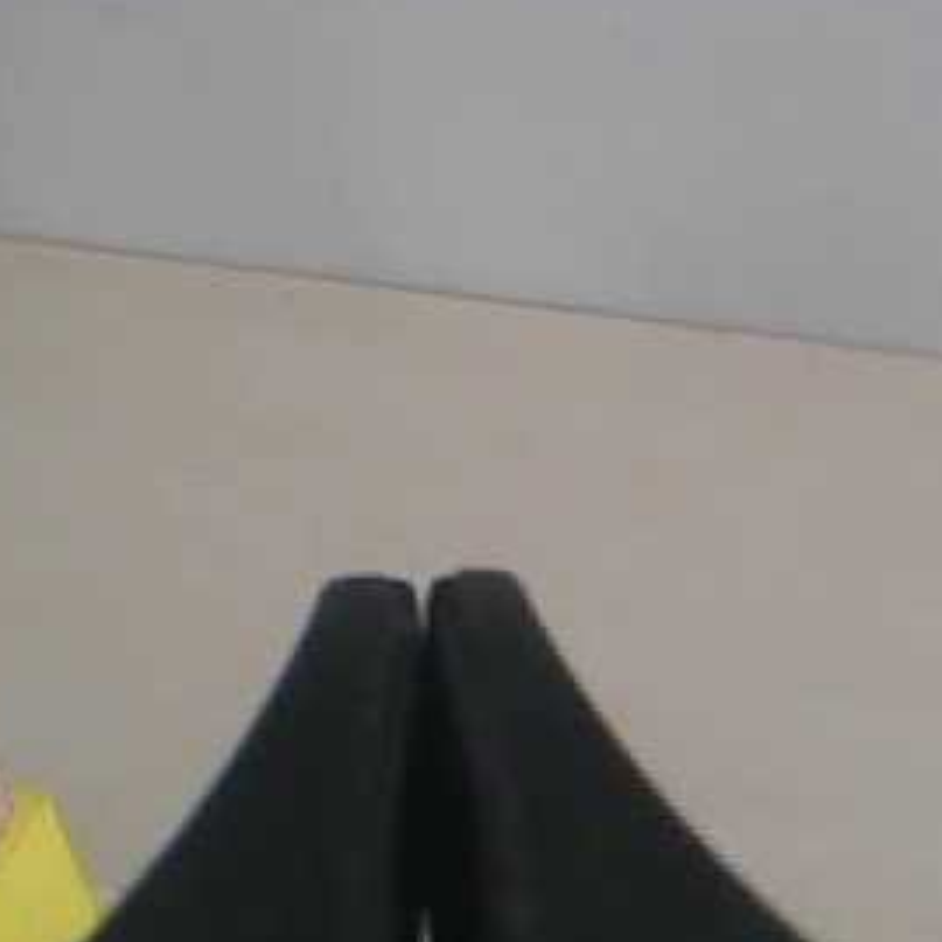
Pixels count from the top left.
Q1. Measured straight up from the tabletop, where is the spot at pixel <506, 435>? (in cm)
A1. About 0.0 cm.

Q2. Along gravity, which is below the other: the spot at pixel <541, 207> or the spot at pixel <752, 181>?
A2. The spot at pixel <541, 207>.

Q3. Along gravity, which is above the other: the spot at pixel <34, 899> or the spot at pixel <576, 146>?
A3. The spot at pixel <34, 899>.

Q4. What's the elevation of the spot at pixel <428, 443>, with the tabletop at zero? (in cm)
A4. About 0.0 cm.

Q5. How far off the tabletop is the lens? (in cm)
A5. About 43.9 cm.

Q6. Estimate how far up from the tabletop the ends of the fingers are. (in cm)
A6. About 34.4 cm.

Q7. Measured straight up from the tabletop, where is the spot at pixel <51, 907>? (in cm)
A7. About 11.4 cm.

